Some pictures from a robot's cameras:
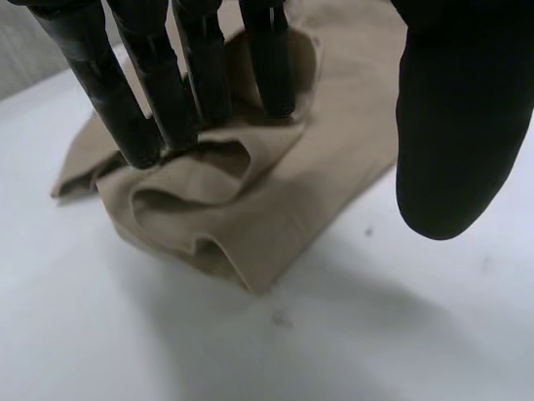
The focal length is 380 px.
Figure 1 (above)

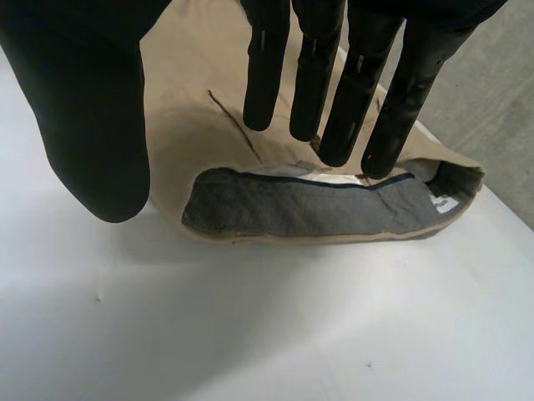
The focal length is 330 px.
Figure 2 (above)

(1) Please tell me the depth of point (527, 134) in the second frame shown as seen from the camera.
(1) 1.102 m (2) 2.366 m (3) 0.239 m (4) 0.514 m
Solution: (4)
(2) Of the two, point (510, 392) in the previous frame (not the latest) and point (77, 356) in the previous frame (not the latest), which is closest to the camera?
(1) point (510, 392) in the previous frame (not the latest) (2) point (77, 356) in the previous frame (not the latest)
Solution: (1)
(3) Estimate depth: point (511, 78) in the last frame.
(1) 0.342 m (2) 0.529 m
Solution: (2)
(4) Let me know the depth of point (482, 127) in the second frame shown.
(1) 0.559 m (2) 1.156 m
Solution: (1)
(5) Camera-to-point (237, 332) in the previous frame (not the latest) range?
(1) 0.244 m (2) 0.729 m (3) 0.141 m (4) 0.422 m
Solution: (1)
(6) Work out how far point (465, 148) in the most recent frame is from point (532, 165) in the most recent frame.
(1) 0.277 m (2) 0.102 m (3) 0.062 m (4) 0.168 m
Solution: (2)
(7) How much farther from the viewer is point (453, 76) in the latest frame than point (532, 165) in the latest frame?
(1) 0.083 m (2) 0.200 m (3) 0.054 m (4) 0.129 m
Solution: (1)
